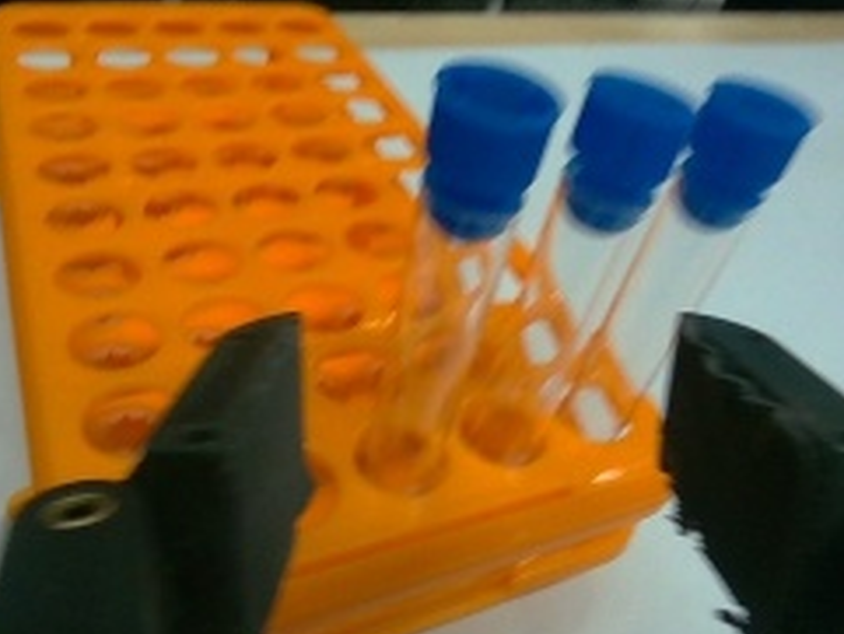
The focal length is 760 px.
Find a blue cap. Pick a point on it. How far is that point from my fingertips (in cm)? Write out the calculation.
Where the fingertips would meet: at (481, 399), depth ≈ 11.4 cm
Blue cap: at (495, 110), depth ≈ 9.3 cm
Forward = object depth - fingertip depth = 9.3 - 11.4 = -2.1 cm
Right of the fingertips ≈ 0.0 cm
Down from the fingertips ≈ -3.7 cm
Total distance = √(forward² + right² + down²) = √((-2.1)² + 0.0² + (-3.7)²) = 4.3 cm
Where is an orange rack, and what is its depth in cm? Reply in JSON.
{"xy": [208, 138], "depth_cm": 22.0}
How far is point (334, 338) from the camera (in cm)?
16.8
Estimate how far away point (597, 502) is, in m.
0.151
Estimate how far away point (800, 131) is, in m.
0.111
